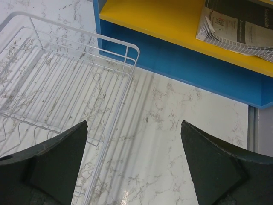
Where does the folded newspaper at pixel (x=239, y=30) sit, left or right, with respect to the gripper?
right
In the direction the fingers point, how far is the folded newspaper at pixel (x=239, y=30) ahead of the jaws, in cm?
29.1
